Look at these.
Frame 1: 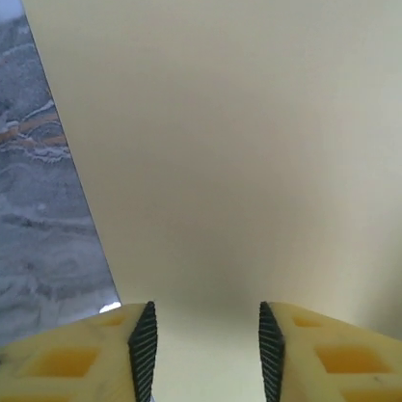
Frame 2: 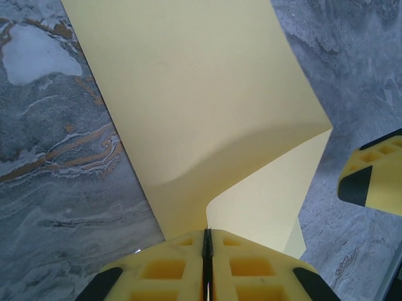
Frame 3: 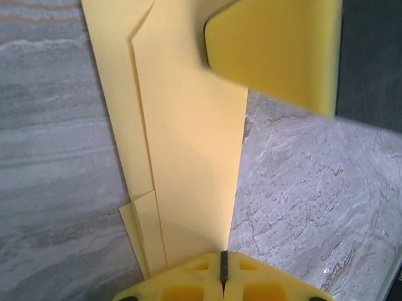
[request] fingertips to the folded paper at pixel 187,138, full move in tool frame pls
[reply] 1.1 centimetres left, 4.4 centimetres up and 0.9 centimetres forward, gripper frame.
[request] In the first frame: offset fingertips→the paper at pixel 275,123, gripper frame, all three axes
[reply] Travel 2.4 centimetres right, 3.2 centimetres up and 6.3 centimetres forward.
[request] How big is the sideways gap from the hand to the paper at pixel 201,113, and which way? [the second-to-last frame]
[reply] Looks like 0.3 centimetres left.
